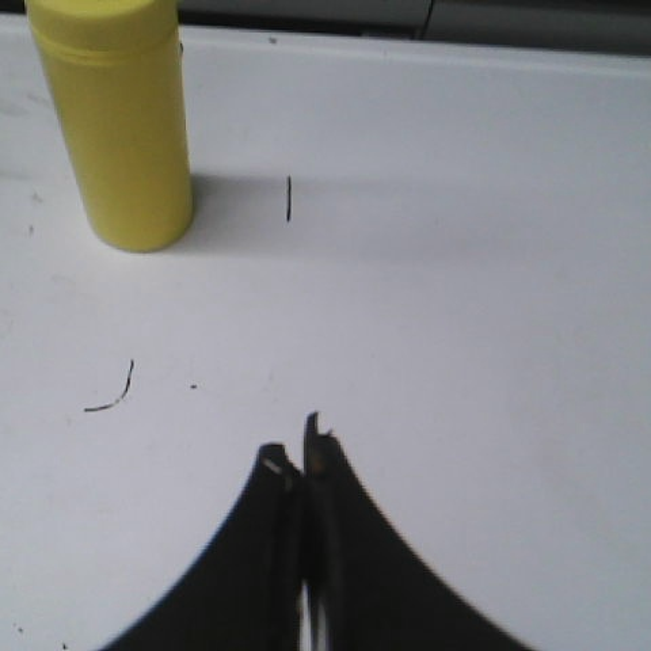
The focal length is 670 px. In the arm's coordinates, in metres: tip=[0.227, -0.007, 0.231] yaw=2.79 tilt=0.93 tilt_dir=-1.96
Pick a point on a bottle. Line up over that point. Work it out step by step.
Bottle: at (110, 54)
Where the gripper would land: (282, 646)
Gap right in the picture ≈ -0.072 m
Gap up in the picture ≈ 0.200 m
Picture right, in the arm's axes = (cos(yaw), sin(yaw)) = (cos(2.79), sin(2.79)) = (-0.939, 0.344)
Picture up, in the arm's axes = (-sin(yaw), cos(yaw)) = (-0.344, -0.939)
Move = gap right × picture right + gap up × picture up = -0.072 × (-0.939, 0.344) + 0.200 × (-0.344, -0.939) = (-0.001, -0.213) m
Target = tip + move = (0.227, -0.007) + (-0.001, -0.213) = (0.226, -0.220) m
Distance to move = √((-0.001)² + (-0.213)²) = 0.213 m
Already lined up (within 0.02 m)? 0.213 ≥ 0.02, so no
